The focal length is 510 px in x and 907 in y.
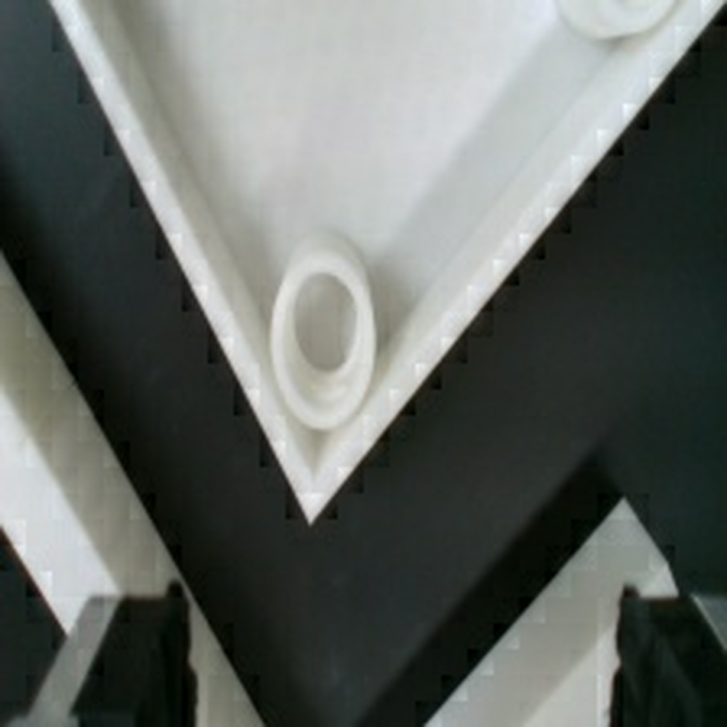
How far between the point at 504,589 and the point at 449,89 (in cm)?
11.0

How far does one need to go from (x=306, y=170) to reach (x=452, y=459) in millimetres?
81

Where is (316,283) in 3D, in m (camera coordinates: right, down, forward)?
(-0.018, -0.014, 0.178)

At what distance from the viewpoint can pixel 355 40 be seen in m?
0.17

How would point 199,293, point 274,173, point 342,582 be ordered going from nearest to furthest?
point 199,293 → point 274,173 → point 342,582

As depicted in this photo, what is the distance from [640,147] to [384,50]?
9.0cm

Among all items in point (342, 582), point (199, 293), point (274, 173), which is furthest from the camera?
point (342, 582)

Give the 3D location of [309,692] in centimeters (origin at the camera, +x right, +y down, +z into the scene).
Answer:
(-2.4, 7.6, 20.7)

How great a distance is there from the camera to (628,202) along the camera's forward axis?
181 mm

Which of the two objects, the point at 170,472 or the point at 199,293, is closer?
the point at 199,293

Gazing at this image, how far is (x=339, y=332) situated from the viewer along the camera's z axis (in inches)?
7.14

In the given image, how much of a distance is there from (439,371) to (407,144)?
4.7cm

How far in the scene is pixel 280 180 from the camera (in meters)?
0.17

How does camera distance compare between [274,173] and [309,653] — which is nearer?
[274,173]

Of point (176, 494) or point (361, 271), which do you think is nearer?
point (361, 271)

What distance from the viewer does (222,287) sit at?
0.504 ft

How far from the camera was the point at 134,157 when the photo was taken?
14.4 cm

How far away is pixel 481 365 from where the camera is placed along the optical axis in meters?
0.19

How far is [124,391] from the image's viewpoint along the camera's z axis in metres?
0.18

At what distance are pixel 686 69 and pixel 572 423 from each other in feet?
0.25

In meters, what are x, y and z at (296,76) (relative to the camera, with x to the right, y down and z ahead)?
(-0.023, -0.051, 0.167)

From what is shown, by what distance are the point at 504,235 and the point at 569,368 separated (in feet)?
0.18

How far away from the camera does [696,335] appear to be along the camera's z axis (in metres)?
0.19
